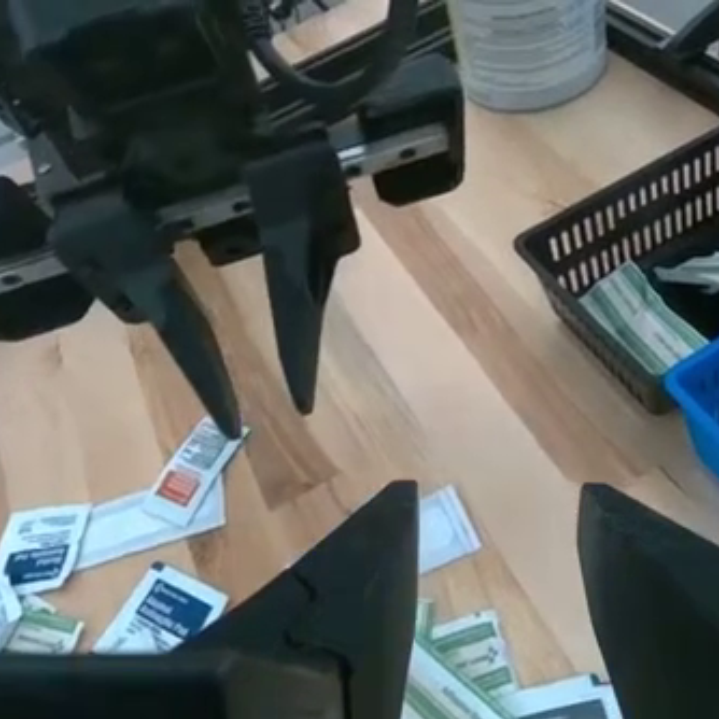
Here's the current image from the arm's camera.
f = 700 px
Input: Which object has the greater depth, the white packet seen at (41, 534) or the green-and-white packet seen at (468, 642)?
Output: the white packet
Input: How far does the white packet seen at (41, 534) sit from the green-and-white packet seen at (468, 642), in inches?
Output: 9.4 in
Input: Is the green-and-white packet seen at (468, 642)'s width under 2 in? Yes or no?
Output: yes
